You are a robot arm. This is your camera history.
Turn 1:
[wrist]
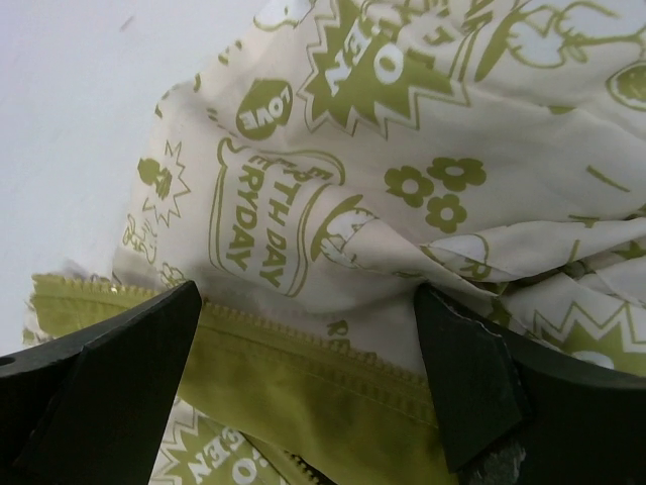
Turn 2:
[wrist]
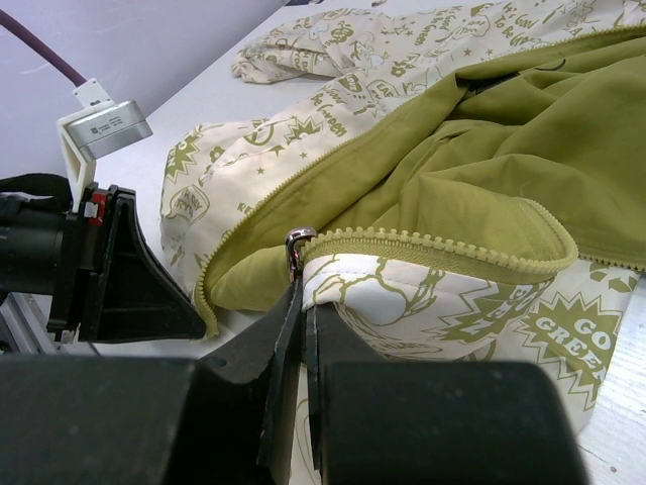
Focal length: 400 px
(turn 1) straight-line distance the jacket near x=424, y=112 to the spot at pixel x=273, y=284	7.3 cm
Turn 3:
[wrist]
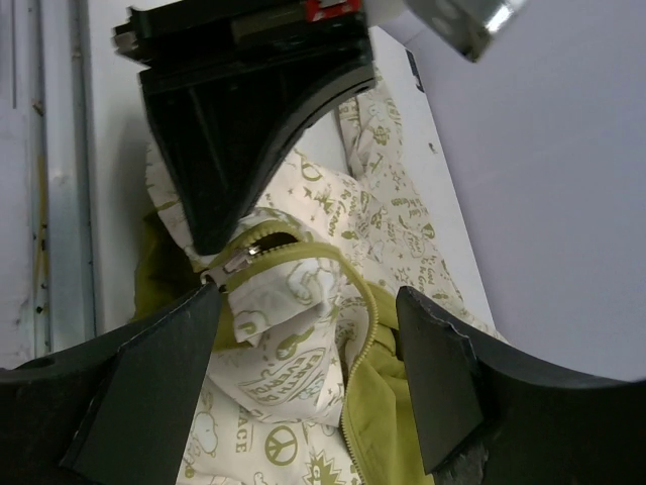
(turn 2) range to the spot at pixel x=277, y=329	9.7 cm
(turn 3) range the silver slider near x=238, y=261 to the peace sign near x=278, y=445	21.2 cm
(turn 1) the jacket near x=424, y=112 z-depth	11.3 cm
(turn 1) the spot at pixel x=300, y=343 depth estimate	14.0 cm
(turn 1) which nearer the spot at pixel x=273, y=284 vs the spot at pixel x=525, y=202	The spot at pixel x=525, y=202
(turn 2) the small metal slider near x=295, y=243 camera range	13.6 cm
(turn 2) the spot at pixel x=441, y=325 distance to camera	12.9 cm
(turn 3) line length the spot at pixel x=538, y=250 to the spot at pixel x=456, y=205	17.7 cm
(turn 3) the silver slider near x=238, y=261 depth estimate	20.1 cm
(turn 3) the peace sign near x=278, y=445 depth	33.8 cm
